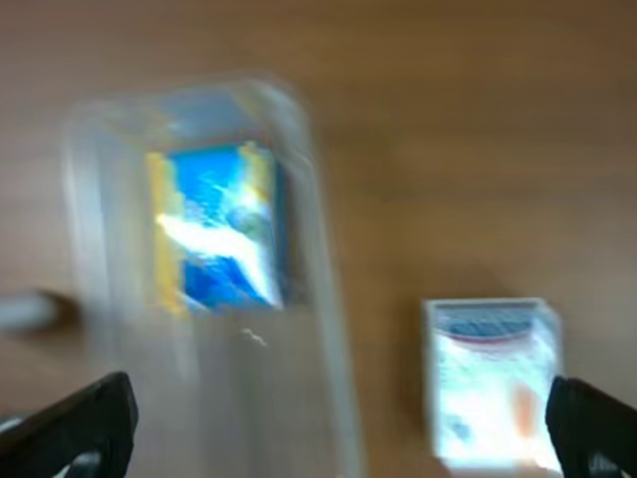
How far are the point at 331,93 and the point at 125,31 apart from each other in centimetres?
17.6

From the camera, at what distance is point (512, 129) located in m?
0.33

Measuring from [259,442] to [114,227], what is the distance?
20.2cm

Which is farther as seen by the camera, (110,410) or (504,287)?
(504,287)

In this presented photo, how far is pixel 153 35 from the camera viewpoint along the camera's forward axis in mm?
358

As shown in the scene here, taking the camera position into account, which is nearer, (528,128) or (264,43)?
(528,128)

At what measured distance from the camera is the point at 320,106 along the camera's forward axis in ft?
1.12

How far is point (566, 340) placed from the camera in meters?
0.32

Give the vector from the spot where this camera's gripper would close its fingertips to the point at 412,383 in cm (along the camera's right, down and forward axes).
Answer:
(6.5, 7.6, 23.1)

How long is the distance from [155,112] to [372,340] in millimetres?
250

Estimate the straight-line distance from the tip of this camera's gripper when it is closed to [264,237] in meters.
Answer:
0.22

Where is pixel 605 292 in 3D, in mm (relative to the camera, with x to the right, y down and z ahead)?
(223, 42, 316)

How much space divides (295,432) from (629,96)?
1.223ft

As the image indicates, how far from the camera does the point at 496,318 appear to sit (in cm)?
28.5

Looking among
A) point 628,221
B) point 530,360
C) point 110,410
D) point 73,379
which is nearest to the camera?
point 110,410

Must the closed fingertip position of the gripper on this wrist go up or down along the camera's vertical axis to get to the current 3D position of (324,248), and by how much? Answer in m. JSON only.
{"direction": "up", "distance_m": 0.027}

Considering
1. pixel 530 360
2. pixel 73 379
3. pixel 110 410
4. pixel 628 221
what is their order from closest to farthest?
pixel 110 410 → pixel 530 360 → pixel 628 221 → pixel 73 379

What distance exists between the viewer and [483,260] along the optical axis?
1.068 feet

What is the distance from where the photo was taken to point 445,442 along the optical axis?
283 millimetres

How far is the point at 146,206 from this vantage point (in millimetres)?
351

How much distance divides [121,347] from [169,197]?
0.13 meters

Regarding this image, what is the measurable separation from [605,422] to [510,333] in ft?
0.75

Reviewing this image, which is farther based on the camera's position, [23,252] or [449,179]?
[23,252]

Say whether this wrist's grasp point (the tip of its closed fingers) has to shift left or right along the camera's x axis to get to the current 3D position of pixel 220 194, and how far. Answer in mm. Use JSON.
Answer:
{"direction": "left", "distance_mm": 75}

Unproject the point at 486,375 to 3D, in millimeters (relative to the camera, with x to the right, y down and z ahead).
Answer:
(114, 92, 282)

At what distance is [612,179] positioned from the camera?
0.32 m

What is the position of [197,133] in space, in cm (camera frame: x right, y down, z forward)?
(-9.6, -8.4, 35.0)
